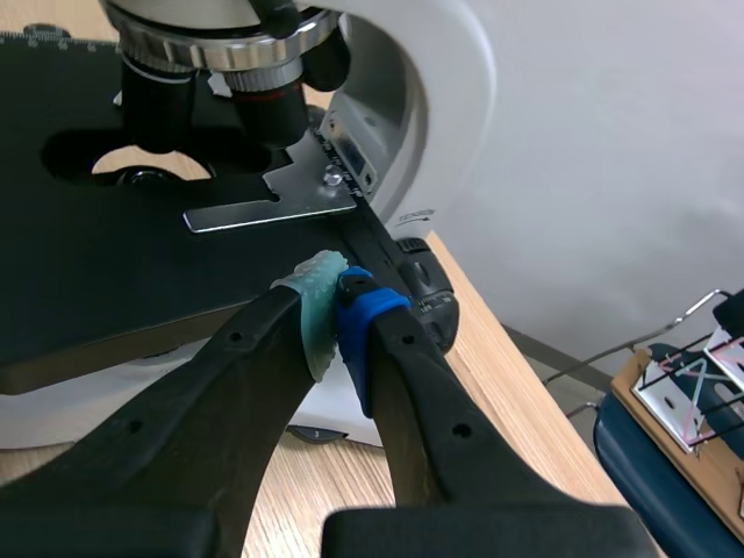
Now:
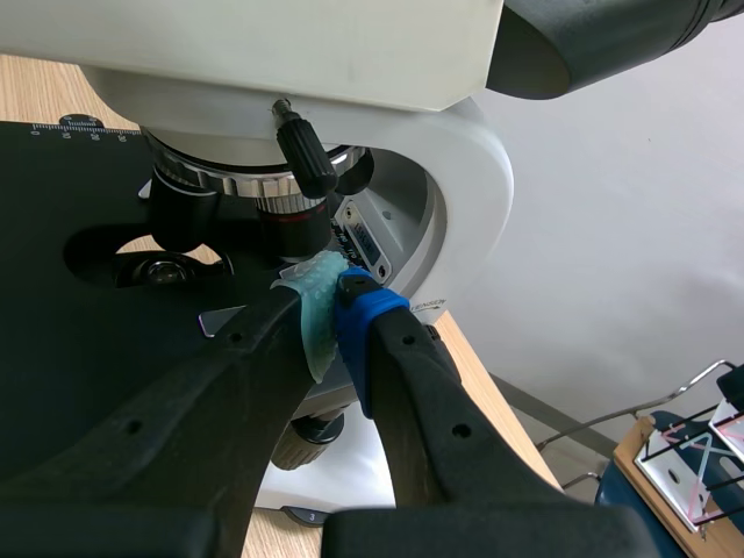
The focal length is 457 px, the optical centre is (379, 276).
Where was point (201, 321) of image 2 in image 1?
[186, 218]
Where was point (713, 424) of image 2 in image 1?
[708, 350]
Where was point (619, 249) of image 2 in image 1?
[615, 184]
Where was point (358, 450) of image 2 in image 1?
hidden
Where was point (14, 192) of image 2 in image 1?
out of view
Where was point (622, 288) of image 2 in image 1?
[619, 224]
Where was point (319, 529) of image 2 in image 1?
[324, 447]
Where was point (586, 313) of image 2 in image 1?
[584, 251]
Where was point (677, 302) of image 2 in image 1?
[674, 236]
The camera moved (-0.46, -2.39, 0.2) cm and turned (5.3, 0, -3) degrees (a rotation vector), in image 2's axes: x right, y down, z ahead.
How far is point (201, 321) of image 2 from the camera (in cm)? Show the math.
Match in image 1: (186, 218)
Lens distortion: small
Corrected for the turn = (186, 218) rotated by (-5.3, 0, 3) degrees = (190, 251)
Disparity in y = 251 − 321 = -70 px
Pixels from centre = 251 − 276 = -25 px
Depth = (focal length × move down − pixels from centre × move ahead) / disparity = (457 × (-2.39) − (-25) × 0.2) / (-70) = (-1092.23 − (-5)) / (-70) = -1087.23 / (-70) = 15.5 cm
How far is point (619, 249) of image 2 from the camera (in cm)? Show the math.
Match in image 1: (615, 184)
Lens distortion: small
Corrected for the turn = (615, 184) rotated by (-5.3, 0, 3) degrees = (615, 240)
Disparity in y = 240 − 249 = -9 px, too small to triangulate
Depth by eye ≈ 106.9 cm
